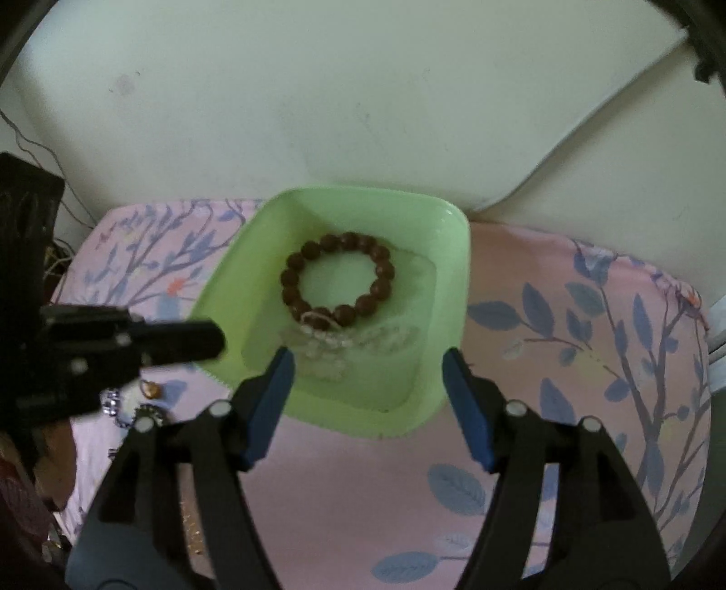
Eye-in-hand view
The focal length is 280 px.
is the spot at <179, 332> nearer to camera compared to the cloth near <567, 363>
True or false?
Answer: True
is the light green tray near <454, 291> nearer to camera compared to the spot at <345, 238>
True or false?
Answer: True
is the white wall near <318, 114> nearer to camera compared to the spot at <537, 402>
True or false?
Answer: False
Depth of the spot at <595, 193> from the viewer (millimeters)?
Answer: 152 millimeters
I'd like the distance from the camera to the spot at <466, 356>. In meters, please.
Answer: 0.183 meters
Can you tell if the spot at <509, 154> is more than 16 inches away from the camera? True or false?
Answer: False
